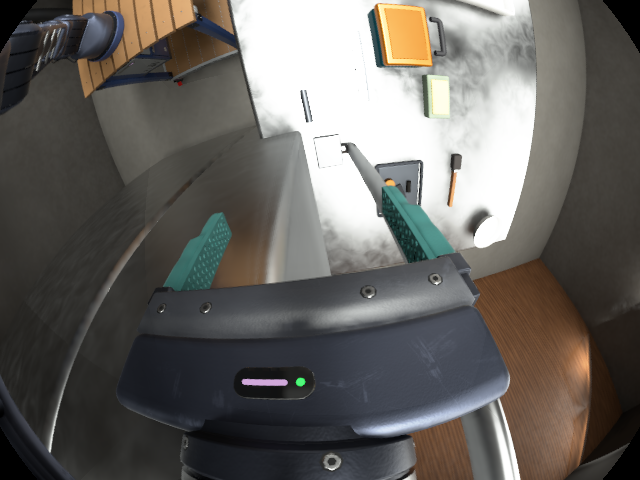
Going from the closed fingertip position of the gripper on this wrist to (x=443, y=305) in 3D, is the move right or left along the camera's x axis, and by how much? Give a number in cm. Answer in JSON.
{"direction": "right", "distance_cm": 4.5}

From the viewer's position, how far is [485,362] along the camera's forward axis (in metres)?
0.035

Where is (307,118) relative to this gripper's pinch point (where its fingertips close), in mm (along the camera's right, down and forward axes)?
(-23, -323, 417)

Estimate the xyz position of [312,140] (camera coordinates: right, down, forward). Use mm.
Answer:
(-23, -300, 629)

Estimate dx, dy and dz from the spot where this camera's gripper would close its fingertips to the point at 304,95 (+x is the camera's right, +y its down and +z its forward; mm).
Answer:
(-30, -377, 374)

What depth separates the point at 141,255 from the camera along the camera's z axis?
0.221 m

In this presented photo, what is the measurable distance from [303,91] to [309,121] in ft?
0.298

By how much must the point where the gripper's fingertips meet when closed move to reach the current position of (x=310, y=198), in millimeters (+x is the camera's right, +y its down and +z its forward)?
(-11, -83, 398)

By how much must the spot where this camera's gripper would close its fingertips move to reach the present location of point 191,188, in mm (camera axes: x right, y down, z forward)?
(-237, -80, 225)

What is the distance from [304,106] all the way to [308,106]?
0.037 feet

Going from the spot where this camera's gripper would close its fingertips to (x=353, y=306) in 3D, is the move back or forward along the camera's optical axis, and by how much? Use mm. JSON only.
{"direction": "back", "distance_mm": 94}

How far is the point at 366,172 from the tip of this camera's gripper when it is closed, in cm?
32.6

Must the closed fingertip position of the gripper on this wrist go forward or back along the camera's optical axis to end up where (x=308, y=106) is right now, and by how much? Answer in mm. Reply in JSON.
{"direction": "forward", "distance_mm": 396}

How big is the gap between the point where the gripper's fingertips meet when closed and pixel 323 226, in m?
0.678

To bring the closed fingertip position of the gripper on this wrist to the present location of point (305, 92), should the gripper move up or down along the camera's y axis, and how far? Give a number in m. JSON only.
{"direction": "up", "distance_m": 0.385}

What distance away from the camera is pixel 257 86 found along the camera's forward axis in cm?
51.3

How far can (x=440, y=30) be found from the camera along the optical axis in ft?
1.067

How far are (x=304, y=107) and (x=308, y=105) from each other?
0.013 metres

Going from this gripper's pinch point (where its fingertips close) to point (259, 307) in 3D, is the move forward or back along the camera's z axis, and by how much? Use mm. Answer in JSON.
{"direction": "back", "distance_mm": 90}

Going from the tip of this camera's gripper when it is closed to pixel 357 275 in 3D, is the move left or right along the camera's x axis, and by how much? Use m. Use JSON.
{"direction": "right", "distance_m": 0.024}
